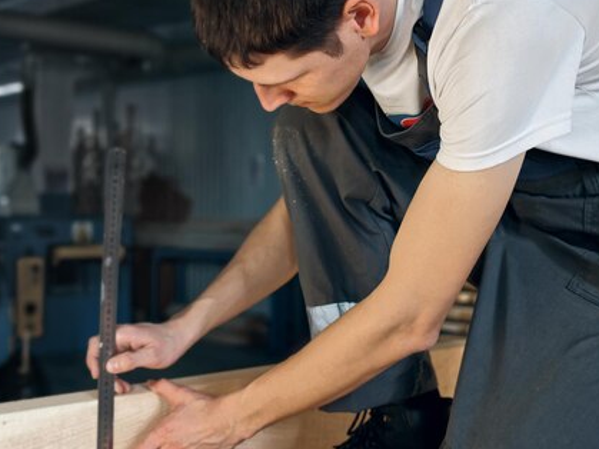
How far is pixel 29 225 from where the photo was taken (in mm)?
3731

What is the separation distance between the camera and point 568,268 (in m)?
1.00

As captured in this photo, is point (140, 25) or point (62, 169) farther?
point (140, 25)

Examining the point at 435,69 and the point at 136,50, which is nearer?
the point at 435,69

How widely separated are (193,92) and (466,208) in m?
6.11

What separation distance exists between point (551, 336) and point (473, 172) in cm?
25

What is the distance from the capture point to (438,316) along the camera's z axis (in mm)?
916

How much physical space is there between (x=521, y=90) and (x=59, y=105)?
502cm

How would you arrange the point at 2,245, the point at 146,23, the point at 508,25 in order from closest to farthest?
the point at 508,25 → the point at 2,245 → the point at 146,23

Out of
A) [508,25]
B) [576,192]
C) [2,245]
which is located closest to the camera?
[508,25]

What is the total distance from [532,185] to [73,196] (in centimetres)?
499

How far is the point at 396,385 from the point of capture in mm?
1148

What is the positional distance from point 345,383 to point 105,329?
0.33 m

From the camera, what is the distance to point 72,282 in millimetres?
4084

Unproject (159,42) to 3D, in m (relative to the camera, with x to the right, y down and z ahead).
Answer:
(-0.93, -1.22, 5.33)

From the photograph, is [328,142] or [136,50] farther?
[136,50]

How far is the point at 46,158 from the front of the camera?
5259 millimetres

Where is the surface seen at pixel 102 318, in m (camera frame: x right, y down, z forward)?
(-0.26, 0.12, 1.04)

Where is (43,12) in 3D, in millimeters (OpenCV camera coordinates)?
(-2001, -1662, 6190)

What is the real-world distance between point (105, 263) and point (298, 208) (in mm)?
306

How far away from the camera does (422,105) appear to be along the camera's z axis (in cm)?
102

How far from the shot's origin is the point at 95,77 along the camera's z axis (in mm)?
6526

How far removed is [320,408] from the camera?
1.14m
